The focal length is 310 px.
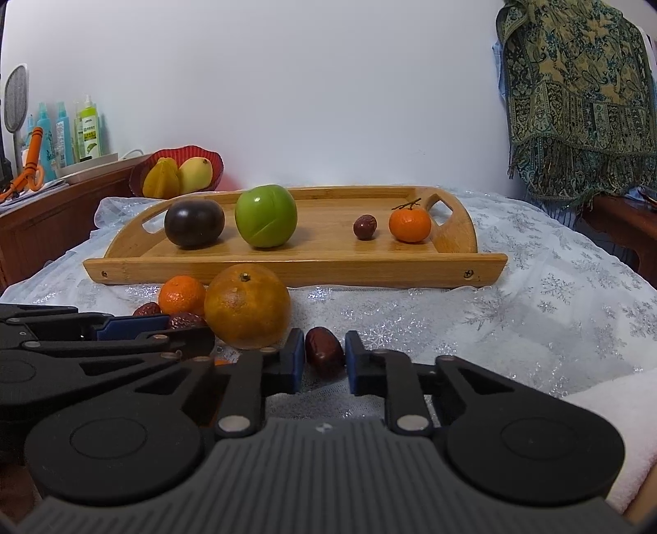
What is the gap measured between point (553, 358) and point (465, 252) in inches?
4.25

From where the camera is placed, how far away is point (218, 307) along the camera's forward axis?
0.158 m

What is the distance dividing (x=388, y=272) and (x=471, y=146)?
0.637 metres

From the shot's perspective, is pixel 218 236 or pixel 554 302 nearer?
pixel 554 302

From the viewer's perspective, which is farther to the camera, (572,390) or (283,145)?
(283,145)

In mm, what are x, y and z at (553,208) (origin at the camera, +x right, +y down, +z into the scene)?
(522, -126, 553)

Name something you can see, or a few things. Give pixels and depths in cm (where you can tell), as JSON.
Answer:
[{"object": "wooden tray", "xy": [287, 270], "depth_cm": 22.1}, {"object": "white towel", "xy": [616, 410]}]

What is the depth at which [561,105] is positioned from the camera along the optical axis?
1.529ft

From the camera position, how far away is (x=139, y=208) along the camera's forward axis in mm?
472

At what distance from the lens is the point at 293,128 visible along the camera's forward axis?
2.284ft

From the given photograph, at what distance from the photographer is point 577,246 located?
11.72 inches

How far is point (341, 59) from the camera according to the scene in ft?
2.014

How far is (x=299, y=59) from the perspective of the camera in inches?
24.38

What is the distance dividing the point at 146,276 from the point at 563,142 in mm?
803

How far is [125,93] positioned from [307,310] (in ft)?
2.970

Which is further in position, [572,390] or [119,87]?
[119,87]

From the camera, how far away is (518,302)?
0.199 m

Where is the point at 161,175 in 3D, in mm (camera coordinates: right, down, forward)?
(-316, -169, 512)
